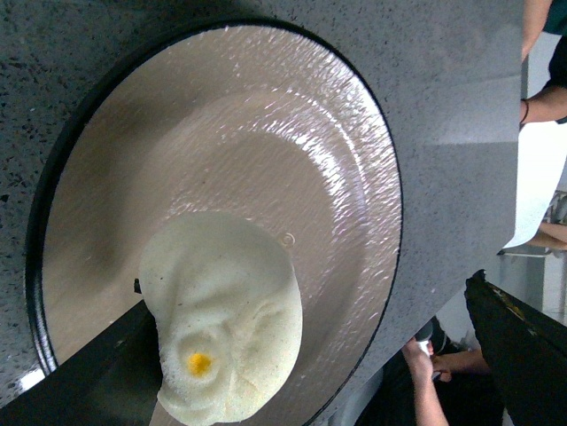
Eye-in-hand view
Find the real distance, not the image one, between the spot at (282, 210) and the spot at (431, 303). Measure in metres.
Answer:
They're about 0.281 metres apart.
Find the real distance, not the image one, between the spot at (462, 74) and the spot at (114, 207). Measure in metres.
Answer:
They're about 0.412 metres apart.
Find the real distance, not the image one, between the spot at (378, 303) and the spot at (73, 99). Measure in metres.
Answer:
They're about 0.212 metres apart.
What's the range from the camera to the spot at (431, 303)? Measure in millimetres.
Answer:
It's about 407 millimetres away.
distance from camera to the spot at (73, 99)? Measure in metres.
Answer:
Somewhere near 0.142 metres.
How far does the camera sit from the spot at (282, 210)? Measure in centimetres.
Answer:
The depth is 20.9 centimetres.
